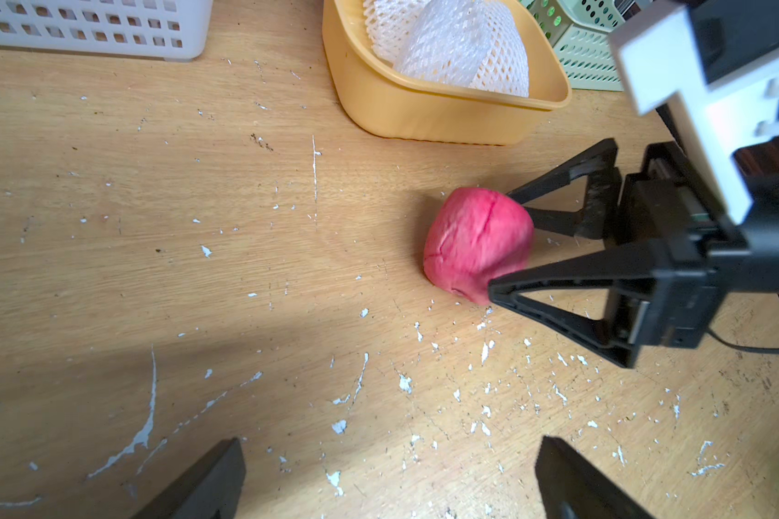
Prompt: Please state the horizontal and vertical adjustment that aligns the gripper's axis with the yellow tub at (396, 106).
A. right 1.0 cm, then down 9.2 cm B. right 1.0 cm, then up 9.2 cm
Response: B

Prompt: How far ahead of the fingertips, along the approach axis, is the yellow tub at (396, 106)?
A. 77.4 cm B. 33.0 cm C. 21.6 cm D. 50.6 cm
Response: C

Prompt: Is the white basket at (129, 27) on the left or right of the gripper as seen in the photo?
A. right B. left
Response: B

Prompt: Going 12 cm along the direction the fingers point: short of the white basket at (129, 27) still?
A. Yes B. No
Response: A

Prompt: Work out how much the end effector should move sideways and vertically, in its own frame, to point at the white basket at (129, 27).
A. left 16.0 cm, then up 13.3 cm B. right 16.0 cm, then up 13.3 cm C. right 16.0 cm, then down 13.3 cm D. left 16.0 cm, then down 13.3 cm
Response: A

